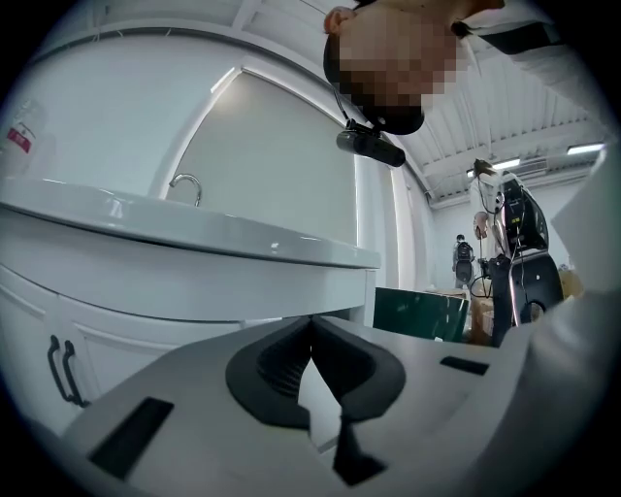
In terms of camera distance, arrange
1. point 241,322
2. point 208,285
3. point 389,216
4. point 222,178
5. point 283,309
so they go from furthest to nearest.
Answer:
point 389,216 → point 222,178 → point 283,309 → point 241,322 → point 208,285

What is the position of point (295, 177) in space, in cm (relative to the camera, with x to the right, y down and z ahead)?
(-10.7, -52.2, 104.0)

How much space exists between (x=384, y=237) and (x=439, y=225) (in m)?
3.006

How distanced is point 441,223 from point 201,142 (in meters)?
4.612

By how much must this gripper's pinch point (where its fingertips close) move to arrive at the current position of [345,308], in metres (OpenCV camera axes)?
(0.072, 0.083, 0.193)

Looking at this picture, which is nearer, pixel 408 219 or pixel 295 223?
pixel 295 223

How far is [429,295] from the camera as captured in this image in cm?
37.4

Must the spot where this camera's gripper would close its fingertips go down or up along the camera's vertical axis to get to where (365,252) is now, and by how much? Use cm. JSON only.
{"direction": "up", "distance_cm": 3.8}

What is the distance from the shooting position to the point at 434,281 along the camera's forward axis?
8.552 ft

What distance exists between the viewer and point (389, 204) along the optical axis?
1.952 metres

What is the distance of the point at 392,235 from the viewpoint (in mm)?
1882

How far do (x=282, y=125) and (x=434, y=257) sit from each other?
3.721 metres

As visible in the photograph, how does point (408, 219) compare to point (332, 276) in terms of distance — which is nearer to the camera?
point (332, 276)

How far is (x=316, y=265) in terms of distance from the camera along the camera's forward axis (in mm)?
263

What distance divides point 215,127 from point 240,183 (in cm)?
46.9

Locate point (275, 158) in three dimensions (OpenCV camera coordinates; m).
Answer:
(-0.250, -0.636, 0.955)

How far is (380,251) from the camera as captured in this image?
1.327 meters

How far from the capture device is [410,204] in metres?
2.606

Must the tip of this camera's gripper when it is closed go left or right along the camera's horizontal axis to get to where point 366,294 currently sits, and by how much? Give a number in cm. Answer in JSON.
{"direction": "right", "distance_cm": 13.4}

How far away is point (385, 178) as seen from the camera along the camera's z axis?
2.014 metres

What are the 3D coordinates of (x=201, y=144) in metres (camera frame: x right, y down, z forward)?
(-0.665, -0.629, 0.667)

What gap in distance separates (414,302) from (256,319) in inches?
18.48

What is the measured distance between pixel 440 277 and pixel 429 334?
374.4 centimetres

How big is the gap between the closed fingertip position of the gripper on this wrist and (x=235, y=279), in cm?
13.2

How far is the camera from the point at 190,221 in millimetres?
141

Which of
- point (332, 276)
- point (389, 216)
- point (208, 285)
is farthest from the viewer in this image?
point (389, 216)

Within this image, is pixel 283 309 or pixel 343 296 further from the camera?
pixel 343 296
